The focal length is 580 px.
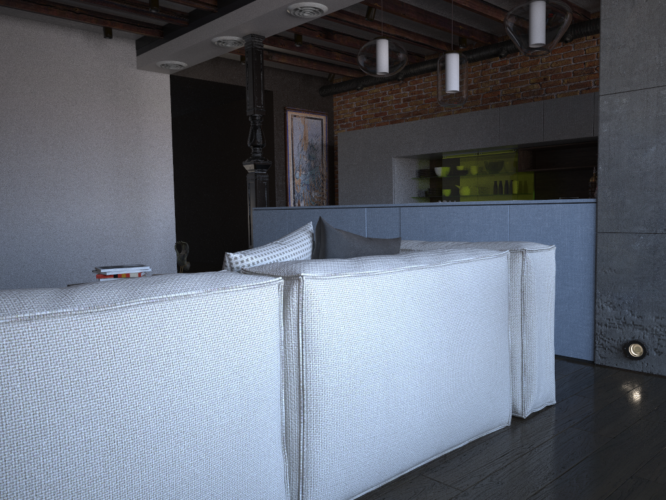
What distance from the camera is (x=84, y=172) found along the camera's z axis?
6107 mm

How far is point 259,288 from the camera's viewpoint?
1.35 metres

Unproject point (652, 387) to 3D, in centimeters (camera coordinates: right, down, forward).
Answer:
(142, 59, 256)

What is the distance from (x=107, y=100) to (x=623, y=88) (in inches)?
207

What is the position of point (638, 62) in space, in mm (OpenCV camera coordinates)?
(1424, -893, 2690)

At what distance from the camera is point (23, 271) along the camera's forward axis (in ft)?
18.8

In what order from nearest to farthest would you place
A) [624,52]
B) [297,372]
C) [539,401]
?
[297,372], [539,401], [624,52]

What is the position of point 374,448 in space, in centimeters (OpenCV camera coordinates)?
(11, 53, 158)

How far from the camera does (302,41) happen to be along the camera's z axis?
236 inches

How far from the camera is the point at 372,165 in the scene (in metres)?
7.07

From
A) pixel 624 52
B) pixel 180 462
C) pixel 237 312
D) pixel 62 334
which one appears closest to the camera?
pixel 62 334

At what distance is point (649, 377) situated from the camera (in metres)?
2.70

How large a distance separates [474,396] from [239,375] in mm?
942

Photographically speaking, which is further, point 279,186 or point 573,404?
point 279,186

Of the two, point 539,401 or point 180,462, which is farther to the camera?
point 539,401

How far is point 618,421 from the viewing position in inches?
84.9

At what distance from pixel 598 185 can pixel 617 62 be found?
1.92 ft

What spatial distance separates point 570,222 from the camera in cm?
298

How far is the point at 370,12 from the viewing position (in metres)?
5.19

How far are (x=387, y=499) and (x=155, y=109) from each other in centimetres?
595

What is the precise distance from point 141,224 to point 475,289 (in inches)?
211

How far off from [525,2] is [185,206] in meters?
7.44

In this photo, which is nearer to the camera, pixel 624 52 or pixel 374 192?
pixel 624 52
